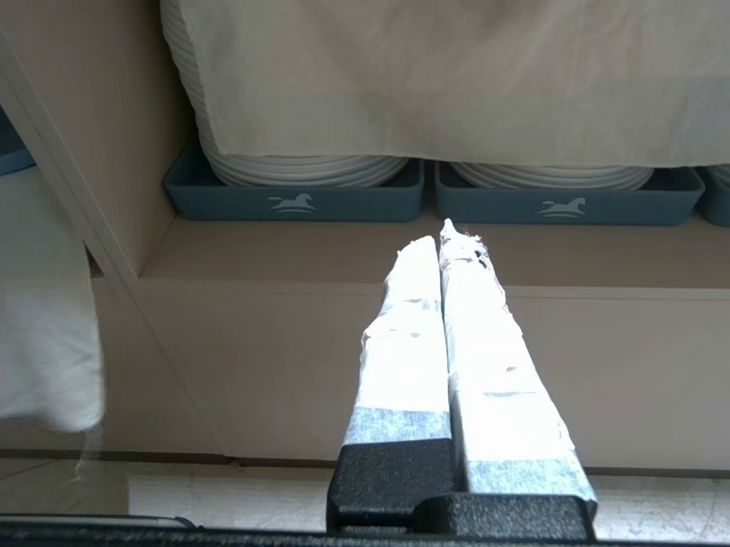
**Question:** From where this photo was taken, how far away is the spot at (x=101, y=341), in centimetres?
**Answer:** 50.9

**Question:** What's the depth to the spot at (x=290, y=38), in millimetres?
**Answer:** 377

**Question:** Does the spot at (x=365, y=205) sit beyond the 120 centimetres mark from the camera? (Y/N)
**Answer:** N

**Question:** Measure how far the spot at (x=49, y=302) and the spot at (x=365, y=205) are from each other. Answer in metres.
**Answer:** 0.299

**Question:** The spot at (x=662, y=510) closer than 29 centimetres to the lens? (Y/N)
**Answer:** N

